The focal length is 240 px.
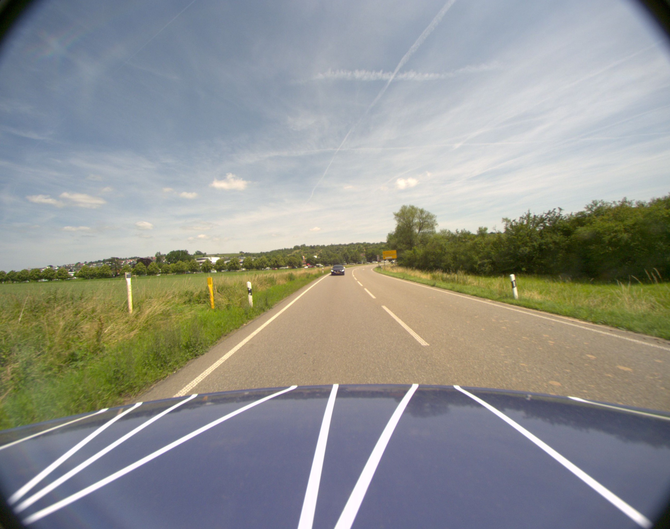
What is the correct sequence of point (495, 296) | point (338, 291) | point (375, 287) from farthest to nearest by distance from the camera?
1. point (375, 287)
2. point (338, 291)
3. point (495, 296)

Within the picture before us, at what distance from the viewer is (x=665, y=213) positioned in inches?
571

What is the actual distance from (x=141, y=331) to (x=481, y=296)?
11222 millimetres

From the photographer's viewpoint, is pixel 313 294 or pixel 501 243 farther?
pixel 501 243

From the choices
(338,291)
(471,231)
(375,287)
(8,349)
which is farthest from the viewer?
(471,231)

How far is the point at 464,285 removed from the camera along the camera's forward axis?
14.0 m

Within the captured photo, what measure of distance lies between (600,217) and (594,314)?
19.3 metres

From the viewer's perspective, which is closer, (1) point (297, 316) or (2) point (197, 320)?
(2) point (197, 320)

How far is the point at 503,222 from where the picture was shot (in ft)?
90.8

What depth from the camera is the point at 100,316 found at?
623 centimetres

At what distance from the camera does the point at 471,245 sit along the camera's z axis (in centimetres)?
3075

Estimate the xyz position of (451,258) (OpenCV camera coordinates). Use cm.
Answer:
(1741, -121, 3546)

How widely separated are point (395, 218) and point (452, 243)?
83.7ft

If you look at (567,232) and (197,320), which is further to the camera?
(567,232)

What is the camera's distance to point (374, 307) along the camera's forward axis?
28.9 feet

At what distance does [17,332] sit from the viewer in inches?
200

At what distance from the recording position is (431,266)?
40026 mm

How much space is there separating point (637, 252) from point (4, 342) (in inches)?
1150

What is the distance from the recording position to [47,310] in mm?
6263

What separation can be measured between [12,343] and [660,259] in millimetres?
30310

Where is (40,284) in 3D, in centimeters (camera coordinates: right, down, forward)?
(-2727, 161, 2167)

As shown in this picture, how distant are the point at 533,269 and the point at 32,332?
108 ft

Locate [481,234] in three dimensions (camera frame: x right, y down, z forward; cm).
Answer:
(1916, -435, 3113)
